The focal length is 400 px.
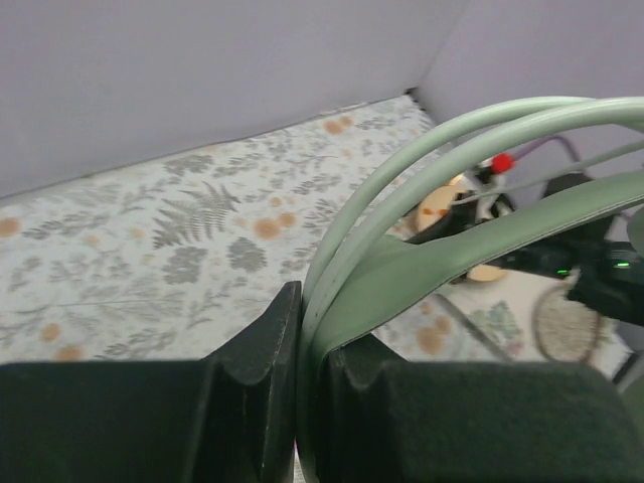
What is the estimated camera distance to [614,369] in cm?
71.2

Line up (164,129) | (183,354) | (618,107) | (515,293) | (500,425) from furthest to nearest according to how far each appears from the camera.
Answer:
1. (515,293)
2. (164,129)
3. (183,354)
4. (618,107)
5. (500,425)

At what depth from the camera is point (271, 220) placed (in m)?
0.649

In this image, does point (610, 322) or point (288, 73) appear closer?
point (288, 73)

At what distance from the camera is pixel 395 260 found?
10.4cm

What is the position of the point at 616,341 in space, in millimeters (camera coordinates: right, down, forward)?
(579, 185, 746)

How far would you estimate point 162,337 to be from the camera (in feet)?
1.676

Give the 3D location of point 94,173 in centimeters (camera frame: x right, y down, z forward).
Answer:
(-34.3, -11.1, 61.0)

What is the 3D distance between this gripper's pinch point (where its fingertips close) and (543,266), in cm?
38.9

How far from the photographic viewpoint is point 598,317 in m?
0.744

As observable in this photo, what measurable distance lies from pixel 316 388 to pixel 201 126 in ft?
2.111

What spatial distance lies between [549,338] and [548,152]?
0.362 metres

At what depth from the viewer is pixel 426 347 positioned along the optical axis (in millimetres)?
617

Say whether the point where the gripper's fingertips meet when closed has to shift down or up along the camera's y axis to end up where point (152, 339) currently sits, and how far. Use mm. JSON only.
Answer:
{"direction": "down", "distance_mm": 104}

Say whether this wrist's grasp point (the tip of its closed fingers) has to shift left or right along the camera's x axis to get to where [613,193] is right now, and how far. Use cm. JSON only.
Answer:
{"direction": "right", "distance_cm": 7.0}

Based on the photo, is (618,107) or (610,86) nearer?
(618,107)

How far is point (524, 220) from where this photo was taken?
0.094 meters

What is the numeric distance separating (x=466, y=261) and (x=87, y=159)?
0.635m

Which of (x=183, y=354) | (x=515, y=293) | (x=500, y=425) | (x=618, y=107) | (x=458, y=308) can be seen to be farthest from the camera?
(x=515, y=293)

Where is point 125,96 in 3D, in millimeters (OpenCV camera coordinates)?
(-260, -205, 538)

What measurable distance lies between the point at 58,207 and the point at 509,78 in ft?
2.752

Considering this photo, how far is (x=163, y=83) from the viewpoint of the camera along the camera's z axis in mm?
554

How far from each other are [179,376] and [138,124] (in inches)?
25.13

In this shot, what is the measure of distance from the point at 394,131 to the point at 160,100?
1.605 feet

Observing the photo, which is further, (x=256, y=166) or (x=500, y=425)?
(x=256, y=166)

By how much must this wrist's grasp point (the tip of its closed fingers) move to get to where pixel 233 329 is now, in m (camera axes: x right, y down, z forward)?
(-0.109, 0.098, 0.394)

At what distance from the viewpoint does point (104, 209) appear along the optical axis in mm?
573
